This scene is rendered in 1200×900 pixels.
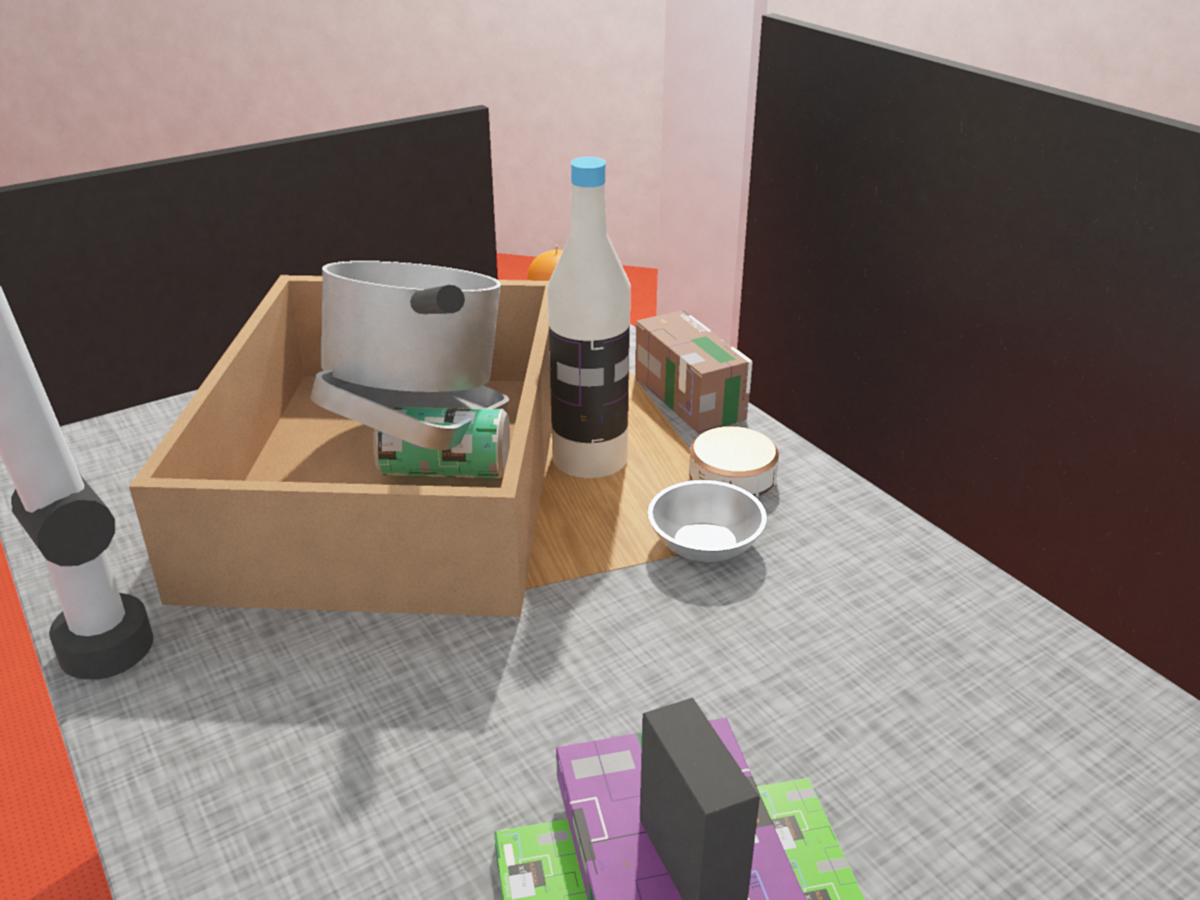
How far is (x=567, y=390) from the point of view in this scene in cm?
102.7

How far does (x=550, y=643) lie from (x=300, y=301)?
0.526m

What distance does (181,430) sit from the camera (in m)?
0.920

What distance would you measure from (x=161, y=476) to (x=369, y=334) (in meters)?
0.225

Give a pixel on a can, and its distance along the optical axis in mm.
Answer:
(735, 459), 1037 mm

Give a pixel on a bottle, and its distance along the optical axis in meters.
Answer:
(589, 337), 0.991 meters

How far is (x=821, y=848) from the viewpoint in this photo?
697mm

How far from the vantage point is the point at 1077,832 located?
0.725 m

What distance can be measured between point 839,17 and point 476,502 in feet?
9.118

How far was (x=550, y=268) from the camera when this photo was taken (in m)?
1.348

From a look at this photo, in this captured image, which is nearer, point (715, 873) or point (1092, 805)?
point (715, 873)

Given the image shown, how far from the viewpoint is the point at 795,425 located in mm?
1621

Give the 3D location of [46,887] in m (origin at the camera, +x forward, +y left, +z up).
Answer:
(1.715, 0.863, -0.682)

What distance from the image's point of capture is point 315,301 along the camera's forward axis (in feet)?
3.899

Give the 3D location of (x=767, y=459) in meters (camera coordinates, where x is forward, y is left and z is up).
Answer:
(1.037, -0.158, -0.009)

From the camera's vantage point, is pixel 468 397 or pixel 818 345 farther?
pixel 818 345

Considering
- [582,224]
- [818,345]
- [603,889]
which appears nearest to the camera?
[603,889]

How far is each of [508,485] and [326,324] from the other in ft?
0.985

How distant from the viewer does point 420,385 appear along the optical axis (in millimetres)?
1016
